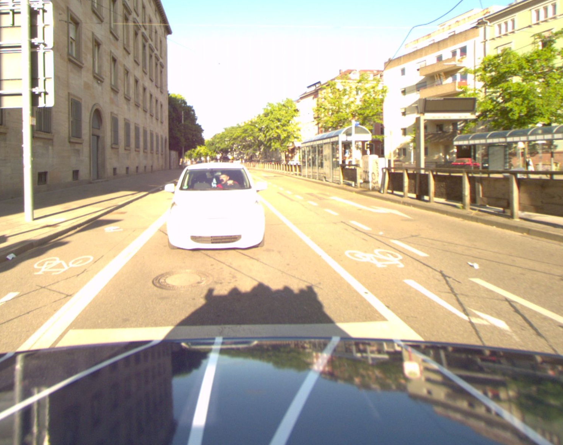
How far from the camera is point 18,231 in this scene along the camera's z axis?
684 centimetres

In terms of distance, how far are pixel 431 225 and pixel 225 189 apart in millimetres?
4929

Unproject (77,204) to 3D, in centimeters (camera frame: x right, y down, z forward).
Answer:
(-714, -54, 1109)

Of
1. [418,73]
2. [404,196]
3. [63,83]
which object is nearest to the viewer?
[404,196]

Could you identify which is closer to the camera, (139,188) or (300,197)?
(300,197)

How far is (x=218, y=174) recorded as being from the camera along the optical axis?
6.88 meters

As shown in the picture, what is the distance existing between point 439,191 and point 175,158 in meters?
51.3

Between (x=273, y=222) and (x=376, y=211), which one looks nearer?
(x=273, y=222)

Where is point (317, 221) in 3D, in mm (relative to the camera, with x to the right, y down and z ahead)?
(801, -60, 9149)

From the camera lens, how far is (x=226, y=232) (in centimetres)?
566

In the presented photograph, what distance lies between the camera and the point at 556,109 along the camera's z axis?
28.7 m

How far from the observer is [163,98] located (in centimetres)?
4131

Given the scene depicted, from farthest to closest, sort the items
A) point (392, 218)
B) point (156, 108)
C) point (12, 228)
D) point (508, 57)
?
point (156, 108) > point (508, 57) > point (392, 218) > point (12, 228)

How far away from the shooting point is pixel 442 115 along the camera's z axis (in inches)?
453

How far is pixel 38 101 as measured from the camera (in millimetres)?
7218

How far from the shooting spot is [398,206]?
11.8m

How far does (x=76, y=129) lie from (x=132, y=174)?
1141cm

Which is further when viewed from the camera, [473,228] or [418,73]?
[418,73]

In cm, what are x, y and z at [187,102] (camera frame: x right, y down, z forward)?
(-1889, -2384, 6447)

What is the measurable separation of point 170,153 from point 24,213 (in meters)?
46.9

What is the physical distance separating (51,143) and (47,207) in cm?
486

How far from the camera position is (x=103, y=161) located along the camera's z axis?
66.3 ft

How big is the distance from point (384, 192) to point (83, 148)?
1488 cm
